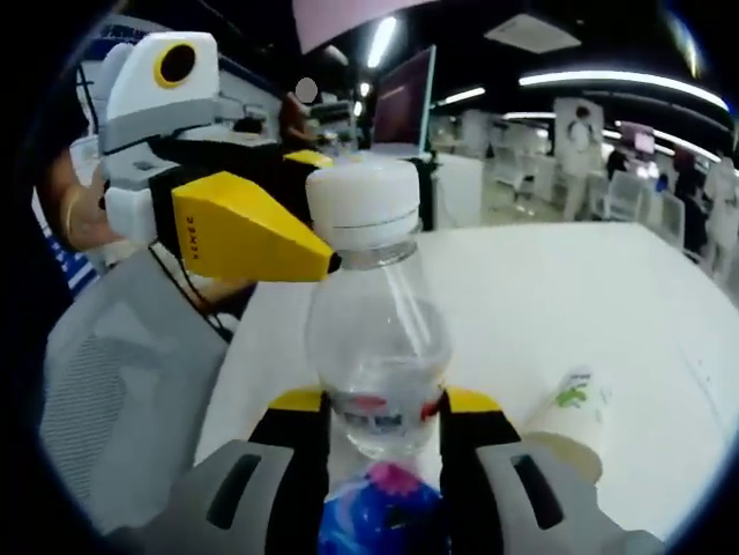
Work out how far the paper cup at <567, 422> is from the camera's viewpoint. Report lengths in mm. 85 mm
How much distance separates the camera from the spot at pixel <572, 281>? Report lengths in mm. 288 mm
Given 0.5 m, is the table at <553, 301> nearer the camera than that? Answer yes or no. yes
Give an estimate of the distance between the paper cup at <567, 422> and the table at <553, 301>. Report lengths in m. 0.221 m
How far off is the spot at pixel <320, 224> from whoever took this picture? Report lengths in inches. 2.6 in
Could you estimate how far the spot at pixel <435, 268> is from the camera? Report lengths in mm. 354 mm
